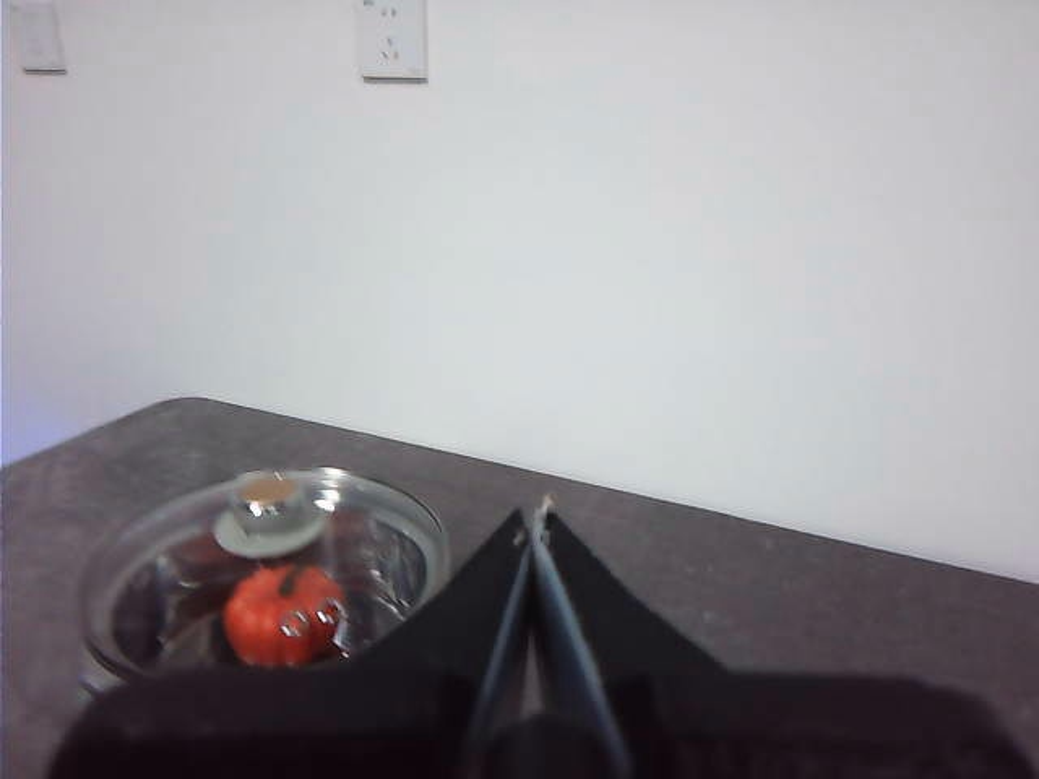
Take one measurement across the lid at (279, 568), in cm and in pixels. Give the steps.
Real span ≈ 24.3 cm
Endpoints: (85, 581), (448, 557)
Span in the image = √((448 − 85)² + (581 − 557)²) = 364 px
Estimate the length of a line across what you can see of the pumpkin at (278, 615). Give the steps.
Real span ≈ 8.1 cm
Endpoints: (223, 615), (341, 615)
Span in the image = 341 − 223 = 118 px
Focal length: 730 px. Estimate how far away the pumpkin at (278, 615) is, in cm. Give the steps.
Depth = focal length × real span / span in the image = 730 × 8.1 / 118 = 50.1 cm
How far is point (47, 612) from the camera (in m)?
0.647
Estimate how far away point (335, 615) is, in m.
0.538
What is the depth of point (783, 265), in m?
0.727
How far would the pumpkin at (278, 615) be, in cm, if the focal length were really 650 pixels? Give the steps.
Depth = focal length × real span / span in the image = 650 × 8.1 / 118 = 44.6 cm
